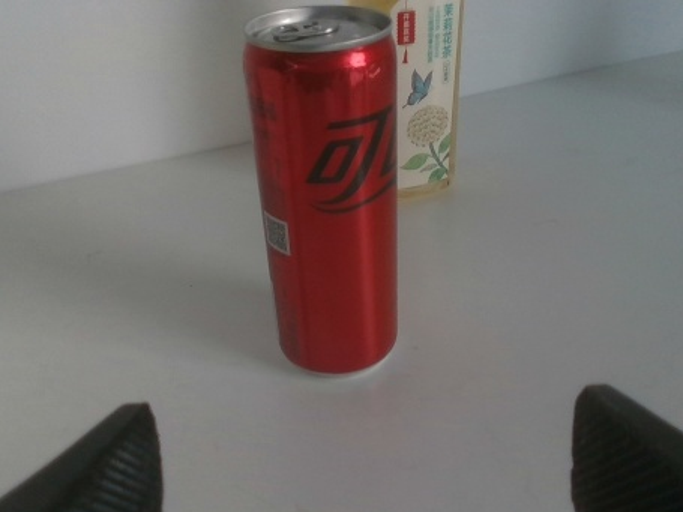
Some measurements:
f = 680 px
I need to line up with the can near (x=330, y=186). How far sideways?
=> left: 1.0 cm
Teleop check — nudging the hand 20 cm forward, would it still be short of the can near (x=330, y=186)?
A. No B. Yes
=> A. No
